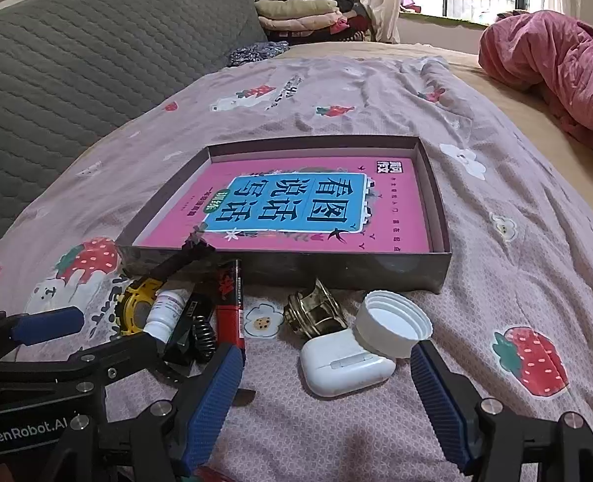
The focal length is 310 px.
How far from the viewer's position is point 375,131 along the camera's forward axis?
1.507 feet

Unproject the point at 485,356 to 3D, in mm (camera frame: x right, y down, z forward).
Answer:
(120, 72, 156)

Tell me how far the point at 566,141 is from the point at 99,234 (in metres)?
0.87

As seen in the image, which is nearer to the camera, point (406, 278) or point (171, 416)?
point (171, 416)

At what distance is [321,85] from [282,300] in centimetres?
61.2

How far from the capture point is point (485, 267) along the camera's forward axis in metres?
0.22

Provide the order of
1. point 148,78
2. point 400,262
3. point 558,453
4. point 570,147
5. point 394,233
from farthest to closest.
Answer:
1. point 148,78
2. point 570,147
3. point 394,233
4. point 400,262
5. point 558,453

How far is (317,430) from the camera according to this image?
15.3 cm

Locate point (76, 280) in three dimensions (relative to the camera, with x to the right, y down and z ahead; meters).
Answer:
(-0.259, 0.038, 0.284)

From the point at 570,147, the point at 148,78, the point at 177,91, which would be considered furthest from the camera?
the point at 177,91

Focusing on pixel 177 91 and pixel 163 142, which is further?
pixel 177 91

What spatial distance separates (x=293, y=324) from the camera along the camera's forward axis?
0.663ft

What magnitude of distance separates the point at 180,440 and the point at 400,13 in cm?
310.4

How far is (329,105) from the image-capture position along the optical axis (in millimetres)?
561

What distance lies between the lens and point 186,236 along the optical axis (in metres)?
0.30

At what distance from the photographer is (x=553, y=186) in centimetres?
30.2

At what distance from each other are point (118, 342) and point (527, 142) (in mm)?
636

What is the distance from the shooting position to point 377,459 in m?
0.13

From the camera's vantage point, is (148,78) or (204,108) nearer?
(204,108)

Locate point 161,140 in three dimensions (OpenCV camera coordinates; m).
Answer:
(-0.278, -0.209, 0.557)

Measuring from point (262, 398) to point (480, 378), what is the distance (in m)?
0.14

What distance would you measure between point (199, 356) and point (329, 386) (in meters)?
0.10

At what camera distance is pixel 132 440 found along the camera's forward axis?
0.190 ft
